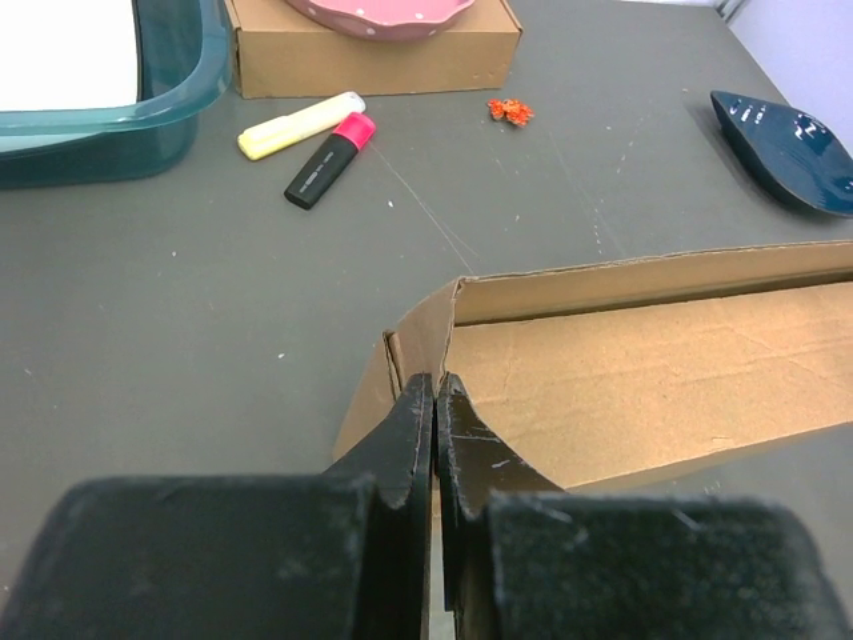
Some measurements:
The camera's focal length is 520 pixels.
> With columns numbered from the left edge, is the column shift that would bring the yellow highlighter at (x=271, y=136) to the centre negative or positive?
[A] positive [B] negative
A
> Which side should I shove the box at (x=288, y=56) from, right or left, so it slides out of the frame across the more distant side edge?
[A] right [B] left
B
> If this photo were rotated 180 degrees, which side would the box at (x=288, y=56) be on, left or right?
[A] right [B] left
A
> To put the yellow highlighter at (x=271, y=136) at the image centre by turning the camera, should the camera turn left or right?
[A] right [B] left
B
